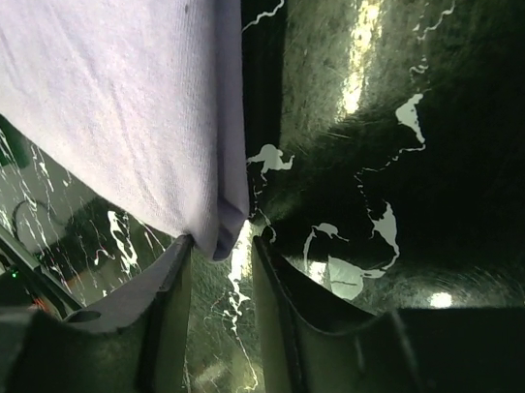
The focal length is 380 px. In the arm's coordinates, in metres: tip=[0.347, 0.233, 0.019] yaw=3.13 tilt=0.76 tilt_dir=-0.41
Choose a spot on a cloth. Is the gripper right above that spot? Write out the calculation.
Cloth: at (107, 55)
Going straight down, the gripper lands at: (221, 242)
Gap right in the picture ≈ -0.043 m
Gap up in the picture ≈ 0.067 m
Picture right, in the arm's axes = (cos(yaw), sin(yaw)) = (cos(3.13), sin(3.13)) = (-1.000, 0.012)
Picture up, in the arm's axes = (-sin(yaw), cos(yaw)) = (-0.012, -1.000)
Move = gap right × picture right + gap up × picture up = -0.043 × (-1.000, 0.012) + 0.067 × (-0.012, -1.000) = (0.042, -0.068) m
Goal = tip + move = (0.347, 0.233) + (0.042, -0.068) = (0.389, 0.165) m
Distance to move = √(0.042² + (-0.068)²) = 0.080 m
Lined up (within 0.02 m)? 0.080 ≥ 0.02, so no
